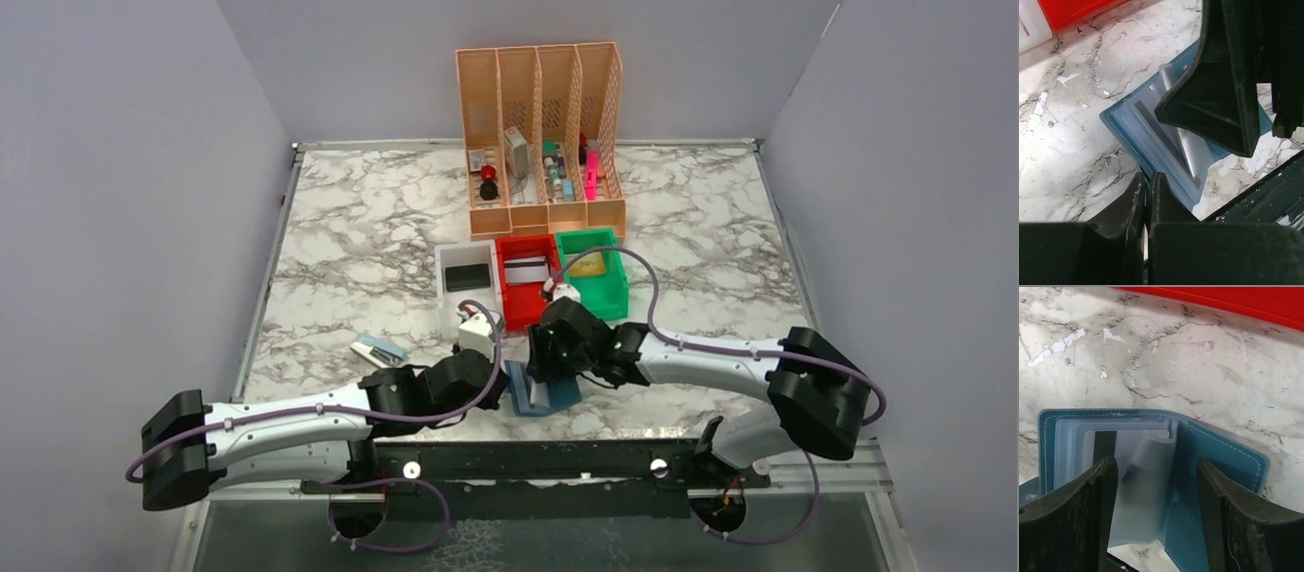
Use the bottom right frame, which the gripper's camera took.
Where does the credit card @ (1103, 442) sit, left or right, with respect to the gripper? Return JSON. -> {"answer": "left"}
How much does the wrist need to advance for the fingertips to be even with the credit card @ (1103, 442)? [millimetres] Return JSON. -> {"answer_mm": 12}
